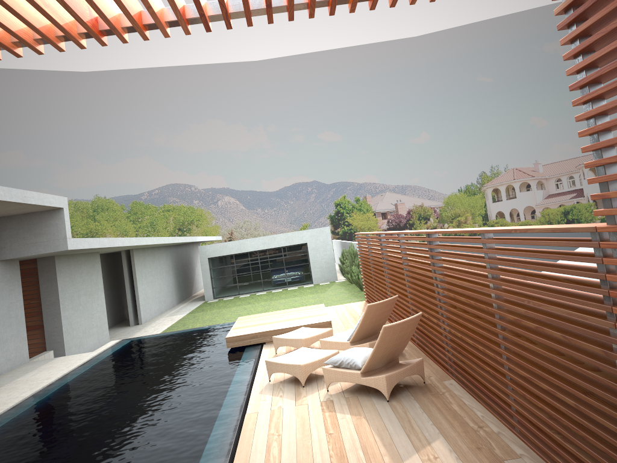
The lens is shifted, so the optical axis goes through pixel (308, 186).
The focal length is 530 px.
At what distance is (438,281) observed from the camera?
20.7 ft

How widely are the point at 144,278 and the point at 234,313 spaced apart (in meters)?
4.63

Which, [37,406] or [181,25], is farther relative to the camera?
[37,406]

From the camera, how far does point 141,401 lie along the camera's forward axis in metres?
7.31

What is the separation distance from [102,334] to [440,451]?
1464 cm

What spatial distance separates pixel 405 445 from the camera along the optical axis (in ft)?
15.1

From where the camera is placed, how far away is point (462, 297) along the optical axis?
5.40 meters

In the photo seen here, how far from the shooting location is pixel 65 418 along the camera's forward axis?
7.06 metres

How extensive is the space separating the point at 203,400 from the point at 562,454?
4641mm

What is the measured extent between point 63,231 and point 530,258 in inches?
949

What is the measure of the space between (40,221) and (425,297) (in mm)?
8683

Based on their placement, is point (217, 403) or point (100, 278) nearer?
point (217, 403)

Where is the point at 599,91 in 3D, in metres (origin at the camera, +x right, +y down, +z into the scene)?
(1.44, -0.47, 2.63)

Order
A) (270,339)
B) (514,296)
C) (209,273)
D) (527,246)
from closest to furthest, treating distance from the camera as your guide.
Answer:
(514,296), (270,339), (209,273), (527,246)

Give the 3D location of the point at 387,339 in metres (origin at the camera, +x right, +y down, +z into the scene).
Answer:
(0.88, 1.68, 5.89)

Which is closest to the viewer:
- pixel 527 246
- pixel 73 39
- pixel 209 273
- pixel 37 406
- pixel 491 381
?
pixel 73 39

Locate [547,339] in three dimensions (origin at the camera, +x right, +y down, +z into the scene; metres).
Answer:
(1.64, 1.05, 3.66)

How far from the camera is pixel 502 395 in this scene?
465 centimetres

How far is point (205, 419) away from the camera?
614 cm

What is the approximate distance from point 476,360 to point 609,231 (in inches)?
115

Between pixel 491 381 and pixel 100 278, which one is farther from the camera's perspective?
pixel 100 278

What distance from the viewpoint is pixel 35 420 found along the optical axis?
23.6 ft

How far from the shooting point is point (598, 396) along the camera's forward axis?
3176 mm
